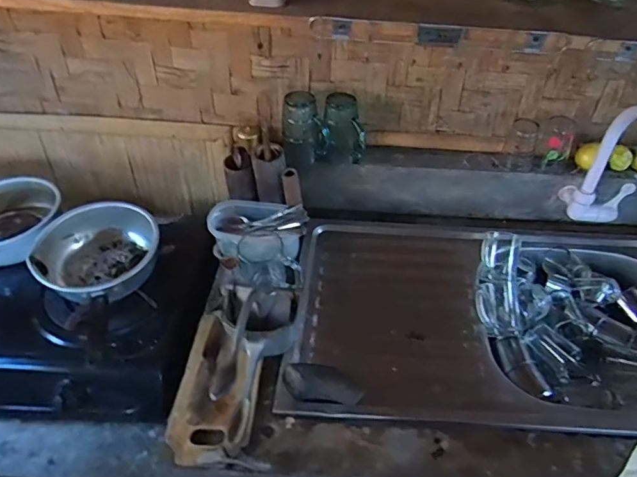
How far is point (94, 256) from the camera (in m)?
0.770
